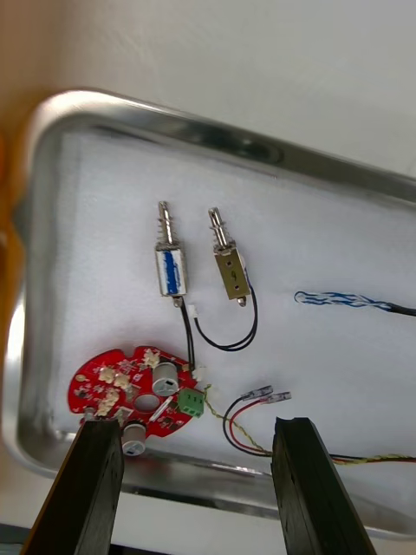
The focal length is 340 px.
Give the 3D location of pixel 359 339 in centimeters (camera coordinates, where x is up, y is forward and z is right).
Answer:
(-4.7, 22.6, 10.6)

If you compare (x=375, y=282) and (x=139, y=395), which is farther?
(x=139, y=395)

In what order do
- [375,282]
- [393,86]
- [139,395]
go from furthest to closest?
[139,395] > [375,282] > [393,86]

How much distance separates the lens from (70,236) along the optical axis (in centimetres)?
19.9

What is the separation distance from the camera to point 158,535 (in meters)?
0.32

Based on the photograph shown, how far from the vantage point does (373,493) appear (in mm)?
278

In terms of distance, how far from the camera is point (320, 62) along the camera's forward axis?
168mm

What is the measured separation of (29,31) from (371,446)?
34.7 cm

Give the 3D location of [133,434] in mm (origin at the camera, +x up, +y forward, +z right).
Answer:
(-116, 238, -47)

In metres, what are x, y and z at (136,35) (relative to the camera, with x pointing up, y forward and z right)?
(0.114, 0.165, -0.031)

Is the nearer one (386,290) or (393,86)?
(393,86)

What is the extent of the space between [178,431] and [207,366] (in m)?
0.07

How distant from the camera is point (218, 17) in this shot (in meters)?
0.16

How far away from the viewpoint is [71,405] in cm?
23.1

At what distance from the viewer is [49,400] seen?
24.6cm

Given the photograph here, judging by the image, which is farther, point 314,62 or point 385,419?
point 385,419

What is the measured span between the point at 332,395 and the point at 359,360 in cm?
3.3

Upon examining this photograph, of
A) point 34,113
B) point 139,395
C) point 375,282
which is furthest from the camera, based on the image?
point 139,395

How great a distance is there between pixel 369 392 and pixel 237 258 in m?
0.15

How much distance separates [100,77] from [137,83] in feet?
0.06

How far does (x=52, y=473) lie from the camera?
0.791 ft

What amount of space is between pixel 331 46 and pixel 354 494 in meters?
0.32

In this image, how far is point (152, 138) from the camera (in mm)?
161
